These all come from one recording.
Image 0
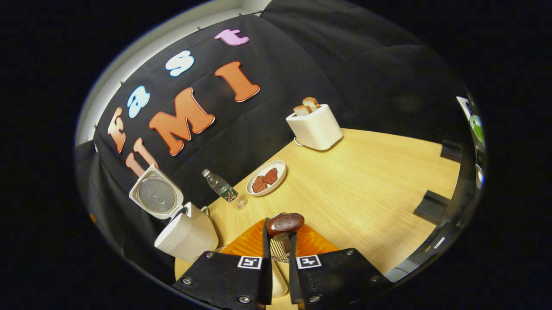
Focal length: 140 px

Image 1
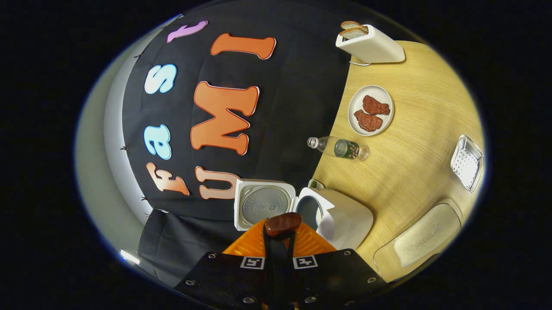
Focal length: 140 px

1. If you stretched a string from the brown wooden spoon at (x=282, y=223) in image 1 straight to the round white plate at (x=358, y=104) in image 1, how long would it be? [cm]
50.9
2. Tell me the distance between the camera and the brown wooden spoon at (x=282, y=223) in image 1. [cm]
10.0
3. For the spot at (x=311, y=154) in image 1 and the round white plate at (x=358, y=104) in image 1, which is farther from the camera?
spot at (x=311, y=154) in image 1
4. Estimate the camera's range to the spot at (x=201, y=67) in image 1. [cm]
41.2
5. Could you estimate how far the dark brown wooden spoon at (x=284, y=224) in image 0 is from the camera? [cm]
10.6
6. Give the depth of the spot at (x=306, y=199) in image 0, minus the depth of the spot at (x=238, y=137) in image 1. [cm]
-27.5
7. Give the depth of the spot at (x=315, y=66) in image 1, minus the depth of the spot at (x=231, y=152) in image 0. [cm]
-26.3
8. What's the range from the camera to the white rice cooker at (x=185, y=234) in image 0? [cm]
25.7
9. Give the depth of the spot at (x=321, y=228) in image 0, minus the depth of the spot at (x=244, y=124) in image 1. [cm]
-35.3
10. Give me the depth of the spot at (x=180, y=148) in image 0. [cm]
64.3
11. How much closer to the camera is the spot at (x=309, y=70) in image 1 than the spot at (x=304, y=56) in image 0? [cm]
16.6
